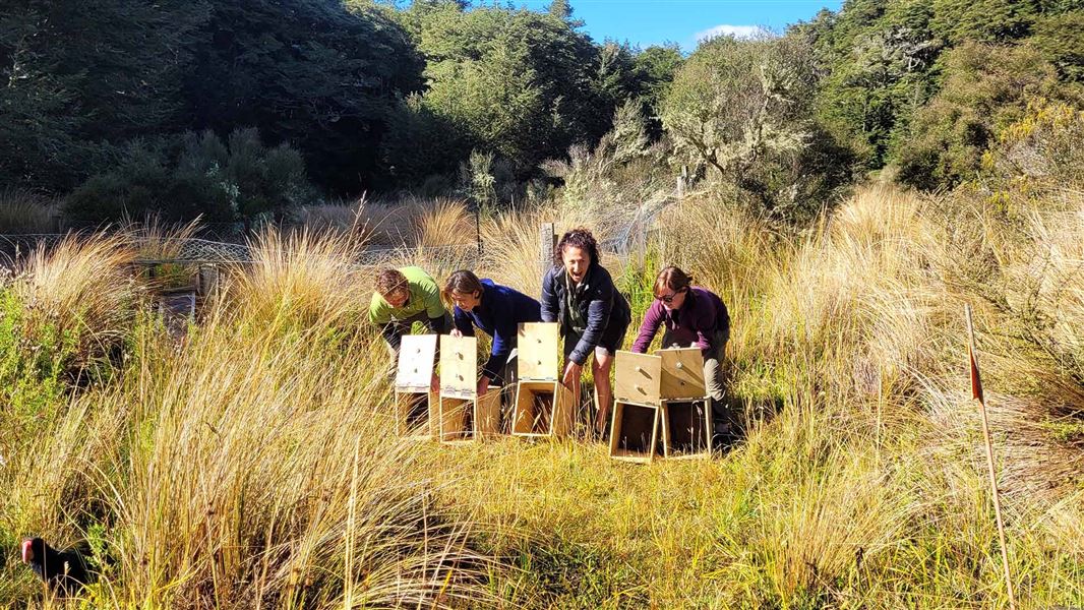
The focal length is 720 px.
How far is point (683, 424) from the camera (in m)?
3.903
